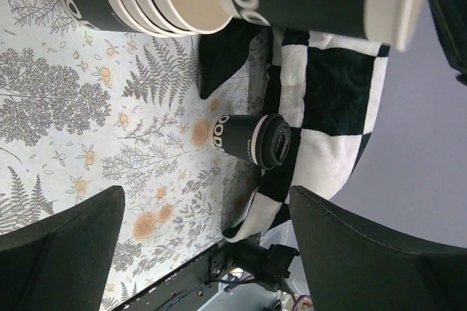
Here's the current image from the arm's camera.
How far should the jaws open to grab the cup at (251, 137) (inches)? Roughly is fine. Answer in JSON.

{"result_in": 3}

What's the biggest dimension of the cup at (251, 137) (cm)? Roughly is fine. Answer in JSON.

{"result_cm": 13}

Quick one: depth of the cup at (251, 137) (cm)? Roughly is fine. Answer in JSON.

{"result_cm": 44}

